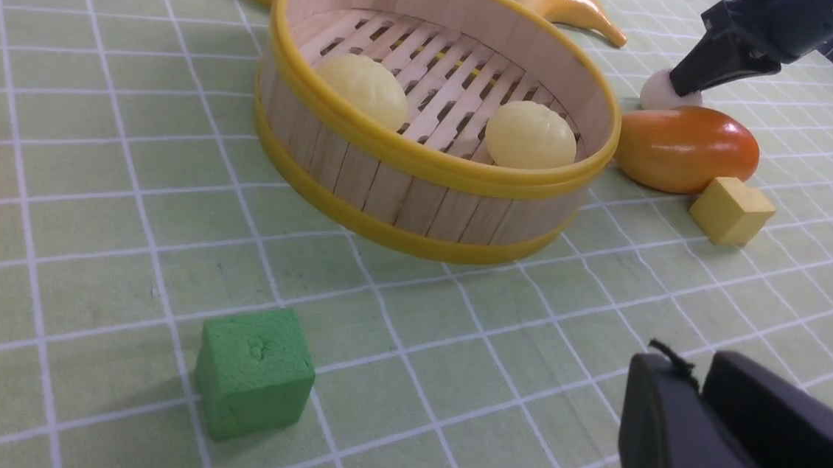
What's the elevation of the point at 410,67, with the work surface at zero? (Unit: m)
Its height is 0.027 m.
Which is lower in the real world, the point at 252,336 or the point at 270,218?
The point at 270,218 is lower.
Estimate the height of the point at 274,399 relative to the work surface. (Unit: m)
Its height is 0.023 m.
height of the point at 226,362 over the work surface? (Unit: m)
It's 0.033 m up.
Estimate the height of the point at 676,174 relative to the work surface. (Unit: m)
It's 0.027 m up.
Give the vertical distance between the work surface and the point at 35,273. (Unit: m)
Its height is 0.000 m.
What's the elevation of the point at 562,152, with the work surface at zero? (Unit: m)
It's 0.057 m up.
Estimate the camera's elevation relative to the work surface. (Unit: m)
The camera is at 0.250 m.
